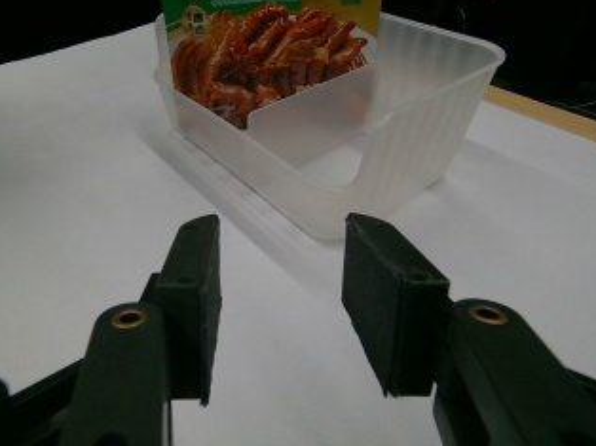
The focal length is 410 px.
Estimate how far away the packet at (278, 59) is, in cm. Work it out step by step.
Actual size ≈ 14.8 cm
Edge pixels: (171, 59), (369, 59)
Apparent size = 369 - 171 = 198 px
Distance from the camera = focal length * actual size / apparent size = 410 * 14.8 / 198 = 30.6 cm
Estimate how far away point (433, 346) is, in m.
0.07
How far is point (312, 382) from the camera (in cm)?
19.8
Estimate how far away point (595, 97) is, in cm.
157.5
